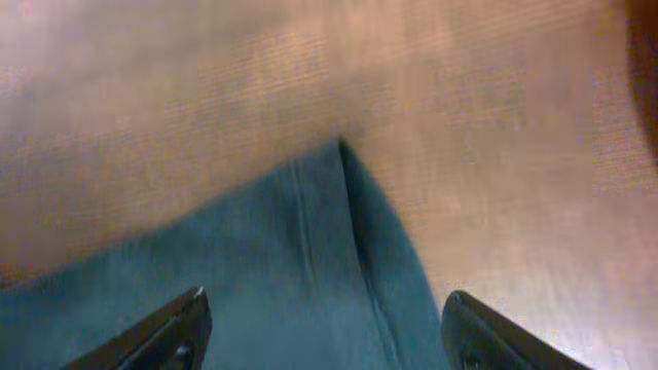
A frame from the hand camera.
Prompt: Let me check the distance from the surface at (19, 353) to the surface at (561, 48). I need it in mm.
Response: Straight line: 318 millimeters.

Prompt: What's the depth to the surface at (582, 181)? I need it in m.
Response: Around 0.139 meters.

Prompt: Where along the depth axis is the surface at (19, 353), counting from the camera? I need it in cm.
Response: Estimated at 18.3 centimeters.

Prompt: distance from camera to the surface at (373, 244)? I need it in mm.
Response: Roughly 153 millimeters.

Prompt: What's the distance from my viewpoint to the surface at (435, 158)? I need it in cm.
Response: That's 15.3 centimeters.

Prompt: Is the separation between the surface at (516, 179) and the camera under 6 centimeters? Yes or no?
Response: No.

